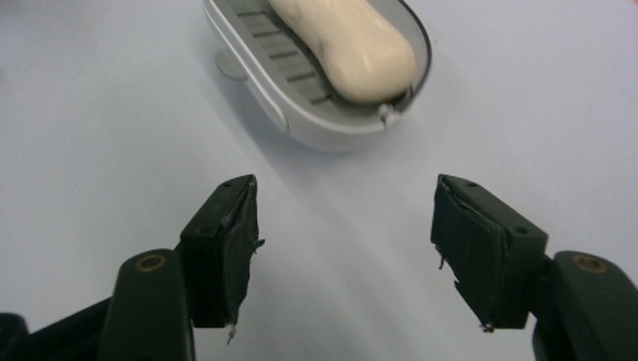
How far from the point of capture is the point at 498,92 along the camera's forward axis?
0.686 ft

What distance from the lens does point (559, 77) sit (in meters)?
0.211

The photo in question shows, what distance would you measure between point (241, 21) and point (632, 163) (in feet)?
0.788

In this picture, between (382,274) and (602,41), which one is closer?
(382,274)

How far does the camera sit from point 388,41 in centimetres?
14.9

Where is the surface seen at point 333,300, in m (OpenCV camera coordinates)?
(0.008, 0.065, 0.177)

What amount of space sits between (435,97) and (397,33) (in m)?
0.068

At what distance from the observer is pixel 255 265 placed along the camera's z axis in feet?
0.598

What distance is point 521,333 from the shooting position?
17.1cm

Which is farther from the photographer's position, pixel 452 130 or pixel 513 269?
pixel 452 130

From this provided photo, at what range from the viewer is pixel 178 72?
216 mm

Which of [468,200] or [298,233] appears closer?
[468,200]

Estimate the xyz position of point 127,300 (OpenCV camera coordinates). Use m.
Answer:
(-0.033, 0.021, 0.057)

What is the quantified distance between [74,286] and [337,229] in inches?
5.94

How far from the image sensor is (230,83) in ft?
0.698

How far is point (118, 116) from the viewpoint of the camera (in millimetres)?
208

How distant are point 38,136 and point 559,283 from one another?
0.270 m

